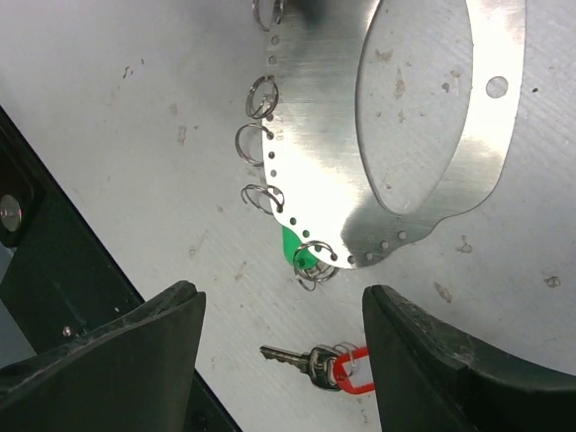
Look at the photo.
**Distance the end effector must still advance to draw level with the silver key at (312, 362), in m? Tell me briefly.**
Approximately 0.017m.

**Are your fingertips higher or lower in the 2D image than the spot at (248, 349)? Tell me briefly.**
The fingertips are higher in the 2D image.

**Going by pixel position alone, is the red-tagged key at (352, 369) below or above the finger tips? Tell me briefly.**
The red-tagged key at (352, 369) appears below the finger tips in the photo.

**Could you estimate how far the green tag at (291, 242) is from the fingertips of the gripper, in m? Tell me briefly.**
Something like 0.087m.

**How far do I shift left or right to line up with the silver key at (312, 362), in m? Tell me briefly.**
Maybe 0.015m right.

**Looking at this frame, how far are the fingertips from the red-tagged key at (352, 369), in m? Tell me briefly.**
That's about 0.095m.

